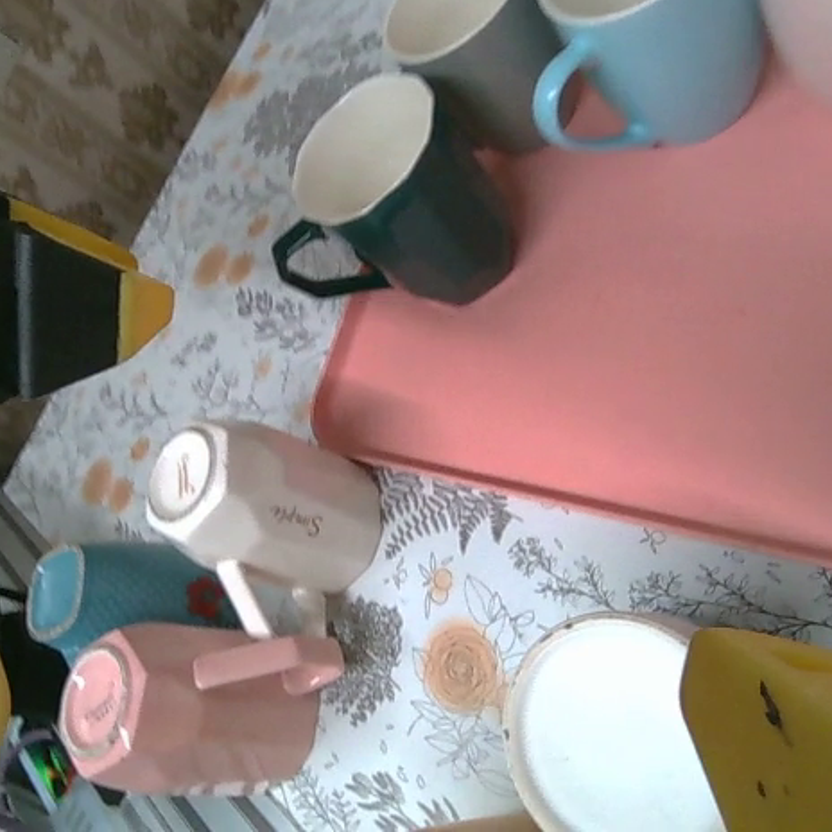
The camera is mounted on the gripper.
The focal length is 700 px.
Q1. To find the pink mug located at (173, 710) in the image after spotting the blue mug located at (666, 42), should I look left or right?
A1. left

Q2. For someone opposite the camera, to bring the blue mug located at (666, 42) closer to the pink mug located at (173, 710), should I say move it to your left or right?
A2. right

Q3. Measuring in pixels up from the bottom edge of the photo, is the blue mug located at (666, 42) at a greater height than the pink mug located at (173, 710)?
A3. yes

